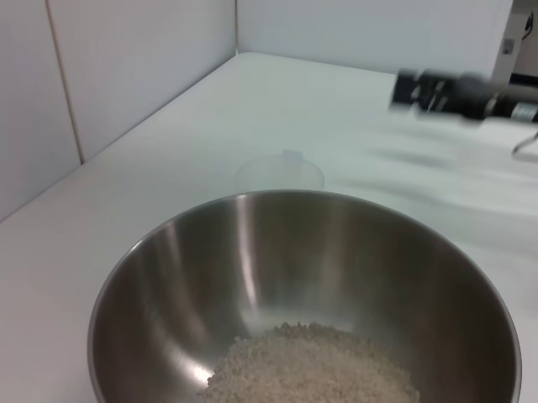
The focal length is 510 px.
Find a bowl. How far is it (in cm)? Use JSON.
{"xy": [244, 264], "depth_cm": 37.4}
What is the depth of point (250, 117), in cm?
64.4
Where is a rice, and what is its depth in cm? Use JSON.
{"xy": [314, 363], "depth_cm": 34.8}
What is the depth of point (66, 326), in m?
0.376
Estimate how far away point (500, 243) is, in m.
0.452
